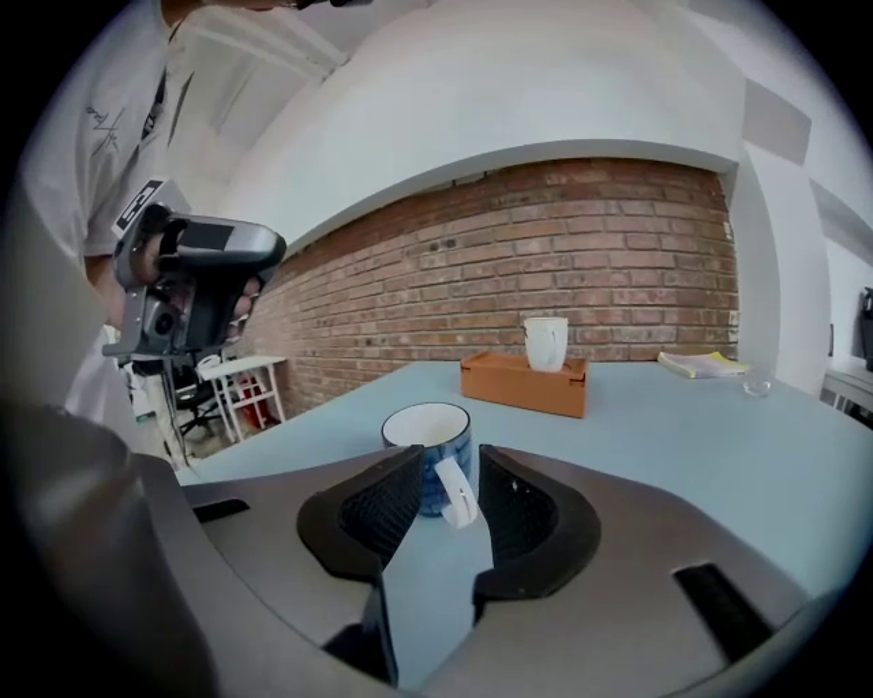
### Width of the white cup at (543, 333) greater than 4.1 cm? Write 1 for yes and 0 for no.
1

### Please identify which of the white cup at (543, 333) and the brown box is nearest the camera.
The white cup is nearer.

